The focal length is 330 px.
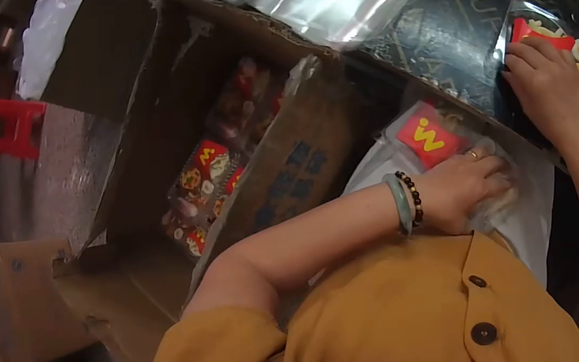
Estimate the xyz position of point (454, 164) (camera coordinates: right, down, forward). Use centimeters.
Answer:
(19.1, -2.2, 35.1)

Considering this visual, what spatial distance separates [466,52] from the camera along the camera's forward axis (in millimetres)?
337

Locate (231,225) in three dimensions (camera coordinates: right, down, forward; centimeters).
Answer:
(-7.4, 5.5, 41.3)

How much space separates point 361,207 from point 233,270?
0.14m

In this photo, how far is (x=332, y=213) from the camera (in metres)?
0.32

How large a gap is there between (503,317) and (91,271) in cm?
73.2

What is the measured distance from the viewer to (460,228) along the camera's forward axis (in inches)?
13.39

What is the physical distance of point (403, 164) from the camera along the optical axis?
42.6 centimetres

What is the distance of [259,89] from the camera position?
2.536 ft

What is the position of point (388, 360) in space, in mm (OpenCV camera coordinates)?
(57, 111, 176)

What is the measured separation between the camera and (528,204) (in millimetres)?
365

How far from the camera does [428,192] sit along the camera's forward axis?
1.069 feet

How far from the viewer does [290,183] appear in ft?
1.57

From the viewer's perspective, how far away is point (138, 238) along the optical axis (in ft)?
2.55

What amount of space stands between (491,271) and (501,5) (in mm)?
339
